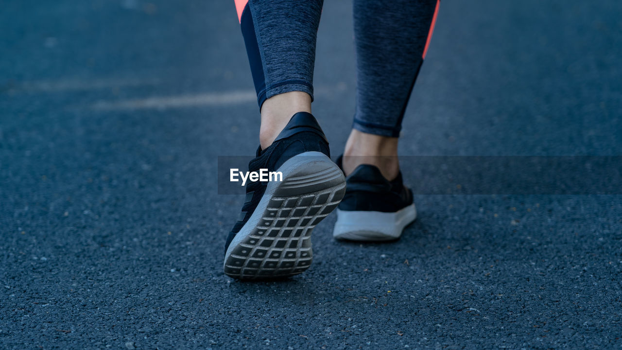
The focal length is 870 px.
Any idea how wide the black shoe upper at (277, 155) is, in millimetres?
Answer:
75 mm, roughly.
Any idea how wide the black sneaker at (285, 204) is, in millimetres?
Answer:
88 mm, roughly.
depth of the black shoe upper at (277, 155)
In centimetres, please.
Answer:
93.3 cm from the camera.
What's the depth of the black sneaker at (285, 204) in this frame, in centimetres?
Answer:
Depth: 92.9 cm.
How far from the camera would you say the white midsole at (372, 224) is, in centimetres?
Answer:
Approximately 112.4 cm.
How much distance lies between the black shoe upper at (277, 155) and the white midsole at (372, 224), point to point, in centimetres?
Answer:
Straight line: 23.9 cm.
